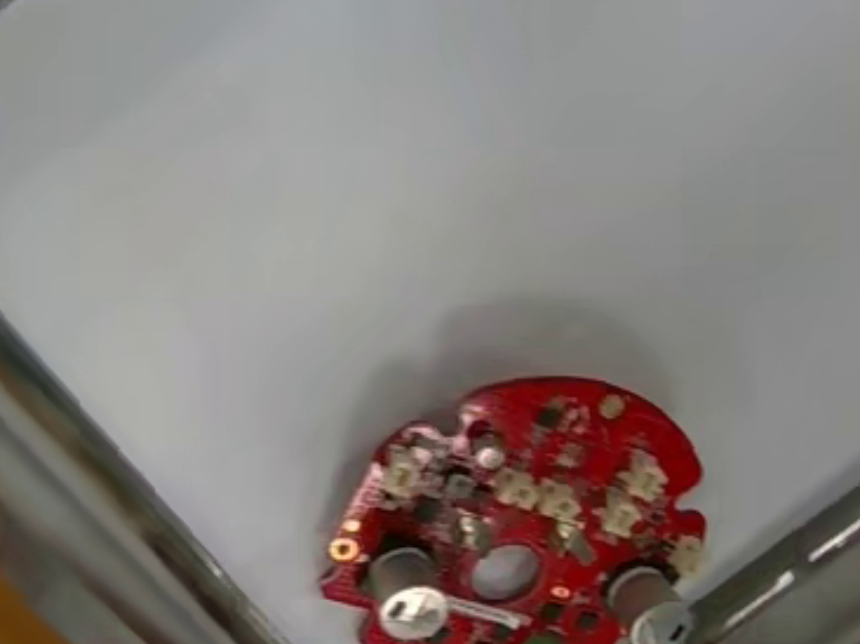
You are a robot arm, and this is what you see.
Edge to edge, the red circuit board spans 8.5 centimeters.
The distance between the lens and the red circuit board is 21.6 centimeters.
